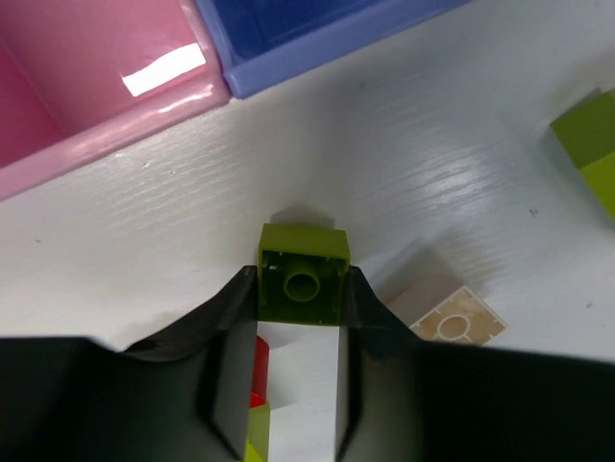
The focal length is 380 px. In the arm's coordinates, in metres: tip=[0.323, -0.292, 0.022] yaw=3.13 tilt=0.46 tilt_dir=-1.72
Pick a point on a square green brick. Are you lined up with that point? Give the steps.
Square green brick: pixel (304, 260)
Spot straight below the gripper: (292, 276)
Offset right in the image ≈ 0.004 m
Offset up in the image ≈ 0.014 m
Image right, in the arm's axes = (cos(yaw), sin(yaw)) = (cos(3.13), sin(3.13)) = (-1.000, 0.012)
Image up, in the arm's axes = (-sin(yaw), cos(yaw)) = (-0.012, -1.000)
Move = offset right * image right + offset up * image up = 0.004 * (-1.000, 0.012) + 0.014 * (-0.012, -1.000) = (-0.004, -0.014) m
Goal = tip + move = (0.323, -0.292) + (-0.004, -0.014) = (0.319, -0.306) m
Distance to move = sqrt((-0.004)^2 + (-0.014)^2) = 0.015 m
Lined up (within 0.02 m)? 0.015 < 0.02, so yes
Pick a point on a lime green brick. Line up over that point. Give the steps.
Lime green brick: pixel (583, 130)
Spot straight below the gripper: (292, 276)
Offset right in the image ≈ 0.094 m
Offset up in the image ≈ 0.058 m
Image right, in the arm's axes = (cos(yaw), sin(yaw)) = (cos(3.13), sin(3.13)) = (-1.000, 0.012)
Image up, in the arm's axes = (-sin(yaw), cos(yaw)) = (-0.012, -1.000)
Move = offset right * image right + offset up * image up = 0.094 * (-1.000, 0.012) + 0.058 * (-0.012, -1.000) = (-0.095, -0.057) m
Goal = tip + move = (0.323, -0.292) + (-0.095, -0.057) = (0.228, -0.349) m
Distance to move = sqrt((-0.095)^2 + (-0.057)^2) = 0.111 m
Lined up before moving (within 0.02 m)? 0.111 >= 0.02, so no
